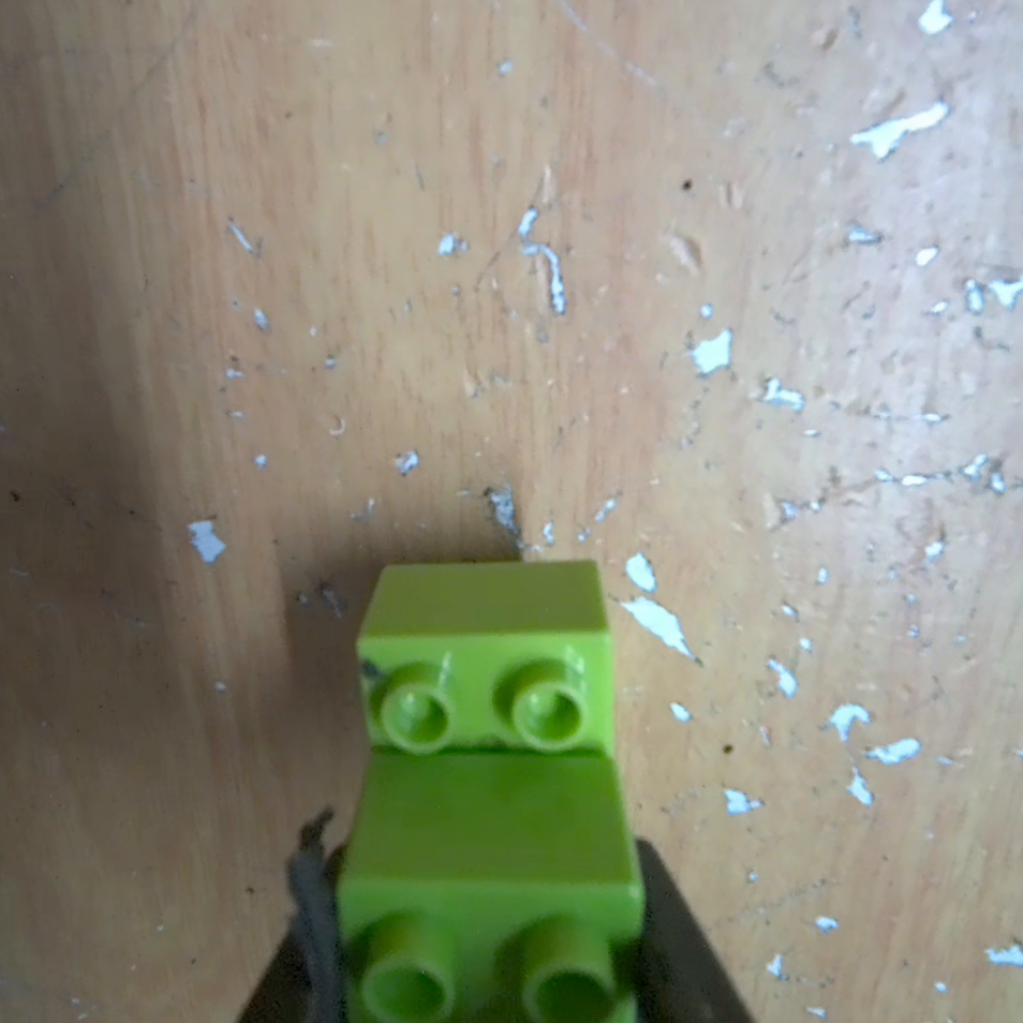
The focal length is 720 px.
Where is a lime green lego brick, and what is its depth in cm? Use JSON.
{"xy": [486, 639], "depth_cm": 8.3}
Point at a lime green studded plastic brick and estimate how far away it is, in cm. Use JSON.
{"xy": [492, 899], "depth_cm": 6.9}
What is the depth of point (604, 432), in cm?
11.5
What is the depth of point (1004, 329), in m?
0.107
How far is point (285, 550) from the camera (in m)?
0.124
